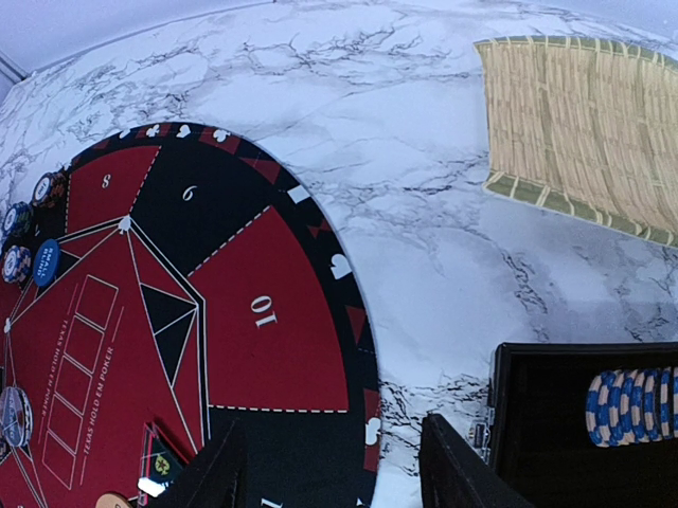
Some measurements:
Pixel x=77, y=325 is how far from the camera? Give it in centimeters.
I'd estimate 25.3 cm.

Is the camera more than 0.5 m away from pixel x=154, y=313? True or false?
false

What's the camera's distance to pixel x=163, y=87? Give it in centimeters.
Around 32.7 cm.

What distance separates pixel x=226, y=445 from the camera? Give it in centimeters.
Somewhere near 7.7 cm.

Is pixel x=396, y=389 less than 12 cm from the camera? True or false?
false

